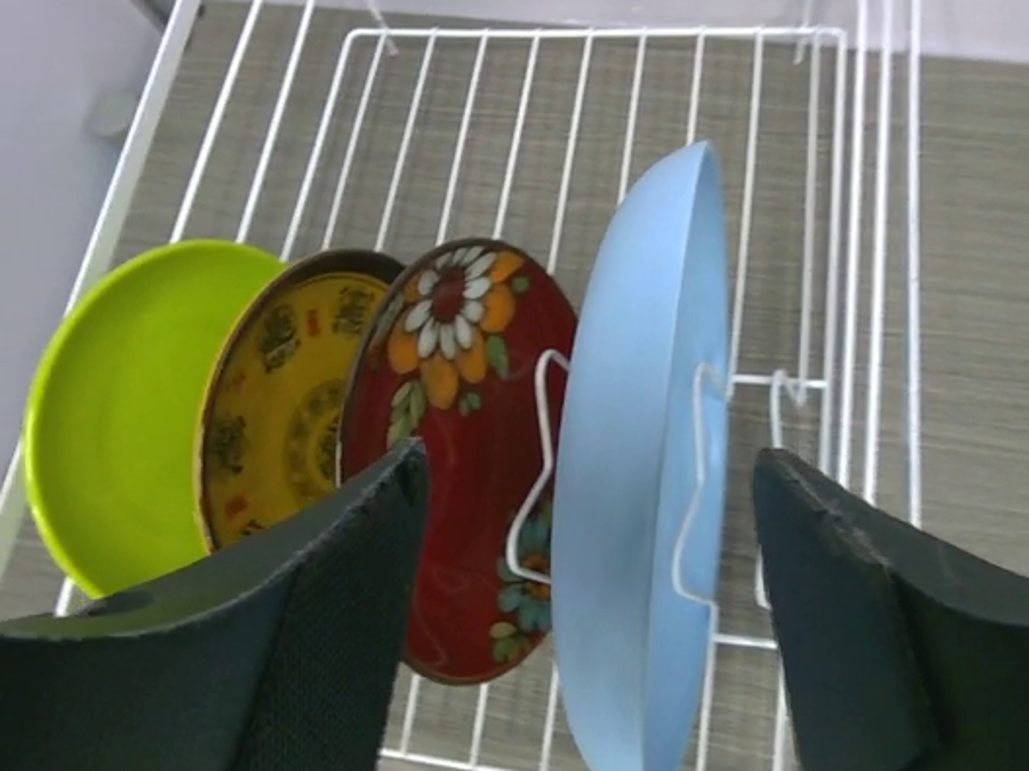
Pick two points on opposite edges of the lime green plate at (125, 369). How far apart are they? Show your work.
Real span ≈ 12.4 cm
Opposite edges: (86, 592), (179, 243)
Span in the image = √((179 - 86)² + (592 - 243)²) = 361 px
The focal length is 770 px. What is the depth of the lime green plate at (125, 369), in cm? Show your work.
Distance = focal length · real span / span in the image = 770 · 12.4 / 361 = 26.4 cm
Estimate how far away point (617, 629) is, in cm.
16.6
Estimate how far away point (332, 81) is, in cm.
43.6
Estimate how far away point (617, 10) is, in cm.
41.1
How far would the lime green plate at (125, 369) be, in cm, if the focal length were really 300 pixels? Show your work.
Distance = focal length · real span / span in the image = 300 · 12.4 / 361 = 10.3 cm
